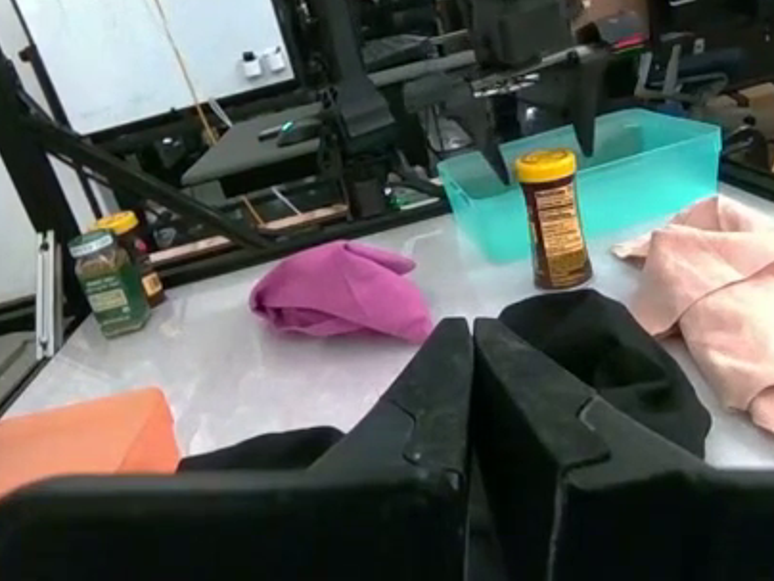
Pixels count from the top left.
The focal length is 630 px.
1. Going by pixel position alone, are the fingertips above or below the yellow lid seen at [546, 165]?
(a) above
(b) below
b
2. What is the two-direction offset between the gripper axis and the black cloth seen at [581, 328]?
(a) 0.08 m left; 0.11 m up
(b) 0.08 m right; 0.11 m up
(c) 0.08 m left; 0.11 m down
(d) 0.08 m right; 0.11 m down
d
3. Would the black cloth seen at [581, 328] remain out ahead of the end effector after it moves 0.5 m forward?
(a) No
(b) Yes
a
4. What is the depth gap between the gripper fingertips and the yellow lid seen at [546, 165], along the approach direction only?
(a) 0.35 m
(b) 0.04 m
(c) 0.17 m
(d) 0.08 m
a
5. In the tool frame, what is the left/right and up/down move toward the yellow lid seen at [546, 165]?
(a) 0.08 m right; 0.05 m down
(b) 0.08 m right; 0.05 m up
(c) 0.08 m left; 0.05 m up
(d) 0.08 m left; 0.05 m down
a
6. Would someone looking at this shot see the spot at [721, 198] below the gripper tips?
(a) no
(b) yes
a
